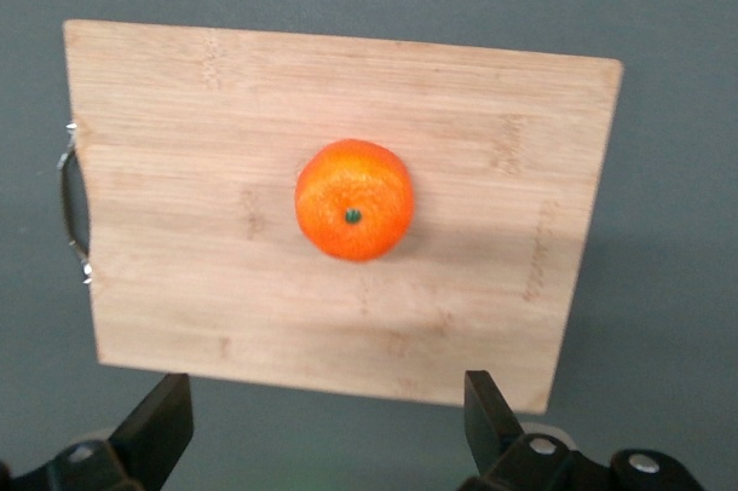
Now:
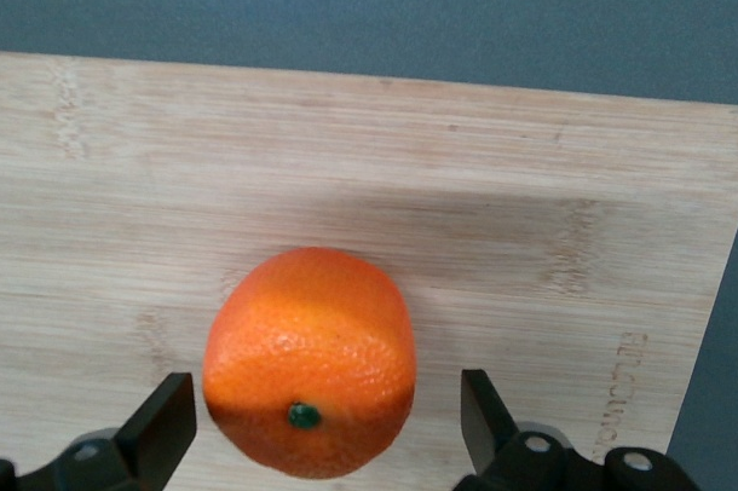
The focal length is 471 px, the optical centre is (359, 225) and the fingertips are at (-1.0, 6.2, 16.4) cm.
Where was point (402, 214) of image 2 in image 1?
[406, 123]
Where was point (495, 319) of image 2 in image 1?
[463, 192]
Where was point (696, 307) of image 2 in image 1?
[586, 184]
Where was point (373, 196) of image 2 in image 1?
[389, 112]
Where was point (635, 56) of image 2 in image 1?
[547, 28]
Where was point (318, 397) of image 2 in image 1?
[362, 206]
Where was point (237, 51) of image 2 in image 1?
[309, 26]
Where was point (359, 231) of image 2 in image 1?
[381, 134]
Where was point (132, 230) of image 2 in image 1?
[243, 134]
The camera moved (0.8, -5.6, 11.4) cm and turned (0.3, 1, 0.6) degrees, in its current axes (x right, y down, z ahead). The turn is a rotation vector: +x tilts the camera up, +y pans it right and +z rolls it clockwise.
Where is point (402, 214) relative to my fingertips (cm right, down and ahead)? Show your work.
Match in image 1: (406, 123)
Lens distortion: small
With the camera's turn undone = (406, 123) rotated by (-0.3, -1, -0.6) degrees = (397, 125)
Parallax in y = 125 - 214 = -89 px
Pixels from centre = 125 - 225 = -100 px
Depth = (focal length * move down - pixels from centre * move ahead) / parallax = (471 * (-5.6) - (-100) * 11.4) / (-89) = (-2637.6 - (-1140)) / (-89) = -1497.6 / (-89) = 16.8 cm
Right of the camera = (x - centre x) * depth / focal length = (402 - 359) * 16.8 / 471 = 1.5 cm
Down from the camera = (y - centre y) * depth / focal length = (214 - 225) * 16.8 / 471 = -0.4 cm
From the fingertips = (right, down, depth) - fingertips = (1.5, -0.4, 16.8) - (-1.0, 6.2, 16.4) = (2.5, -6.6, 0.4) cm
Between the fingers? no
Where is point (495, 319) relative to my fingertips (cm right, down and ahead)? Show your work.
Match in image 1: (463, 192)
Lens distortion: small
With the camera's turn undone = (463, 192) rotated by (-0.3, -1, -0.6) degrees = (454, 194)
Parallax in y = 194 - 319 = -125 px
Pixels from centre = 194 - 225 = -31 px
Depth = (focal length * move down - pixels from centre * move ahead) / parallax = (471 * (-5.6) - (-31) * 11.4) / (-125) = (-2637.6 - (-353.4)) / (-125) = -2284.2 / (-125) = 18.3 cm
Right of the camera = (x - centre x) * depth / focal length = (495 - 359) * 18.3 / 471 = 5.3 cm
Down from the camera = (y - centre y) * depth / focal length = (319 - 225) * 18.3 / 471 = 3.7 cm
From the fingertips = (right, down, depth) - fingertips = (5.3, 3.7, 18.3) - (-1.0, 6.2, 16.4) = (6.3, -2.5, 1.9) cm
Between the fingers? no
